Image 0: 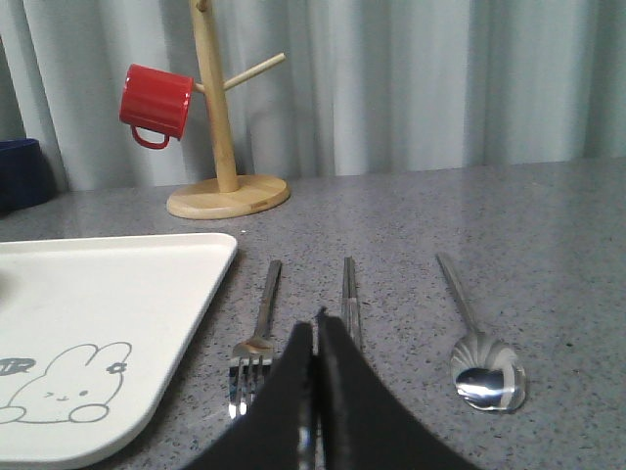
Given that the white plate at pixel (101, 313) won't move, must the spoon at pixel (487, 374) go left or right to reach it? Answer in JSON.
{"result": "left"}
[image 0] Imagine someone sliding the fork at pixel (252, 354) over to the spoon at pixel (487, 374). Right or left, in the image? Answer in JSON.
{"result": "right"}
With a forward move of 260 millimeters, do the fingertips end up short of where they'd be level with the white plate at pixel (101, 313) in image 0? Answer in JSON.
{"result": false}
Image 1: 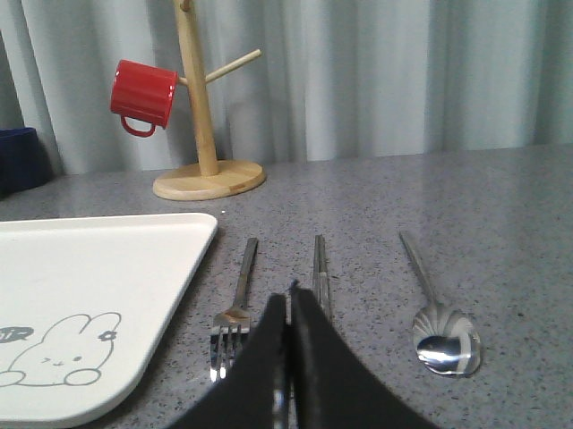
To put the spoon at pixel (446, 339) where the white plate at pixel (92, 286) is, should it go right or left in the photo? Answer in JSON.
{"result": "left"}
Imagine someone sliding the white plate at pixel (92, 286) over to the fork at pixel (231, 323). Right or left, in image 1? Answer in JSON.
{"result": "right"}
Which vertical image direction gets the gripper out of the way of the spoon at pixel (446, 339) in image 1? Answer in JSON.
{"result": "up"}
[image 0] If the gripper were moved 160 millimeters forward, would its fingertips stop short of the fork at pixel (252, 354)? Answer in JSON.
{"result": false}
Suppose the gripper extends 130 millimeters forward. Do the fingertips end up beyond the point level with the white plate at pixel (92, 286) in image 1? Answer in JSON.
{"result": false}
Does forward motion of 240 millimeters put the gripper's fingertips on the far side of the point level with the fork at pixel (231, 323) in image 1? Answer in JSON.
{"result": true}
